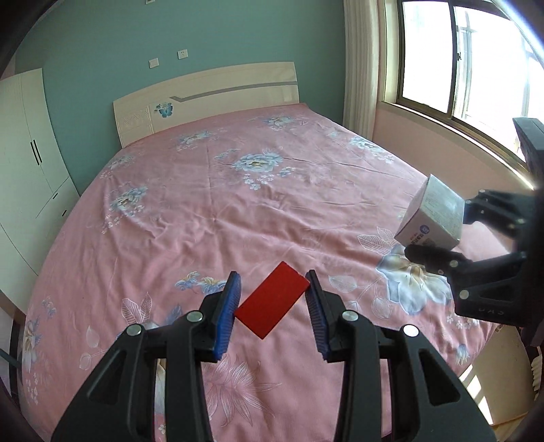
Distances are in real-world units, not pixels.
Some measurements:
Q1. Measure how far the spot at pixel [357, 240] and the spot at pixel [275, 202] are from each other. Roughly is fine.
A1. 270 millimetres

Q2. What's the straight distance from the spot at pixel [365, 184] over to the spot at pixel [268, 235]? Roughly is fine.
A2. 409 millimetres

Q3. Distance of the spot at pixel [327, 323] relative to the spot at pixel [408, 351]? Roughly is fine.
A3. 35 millimetres

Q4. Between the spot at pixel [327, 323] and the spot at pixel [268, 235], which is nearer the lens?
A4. the spot at pixel [327, 323]

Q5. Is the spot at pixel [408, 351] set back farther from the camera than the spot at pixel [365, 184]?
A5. no

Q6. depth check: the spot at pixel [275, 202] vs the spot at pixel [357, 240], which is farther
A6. the spot at pixel [275, 202]

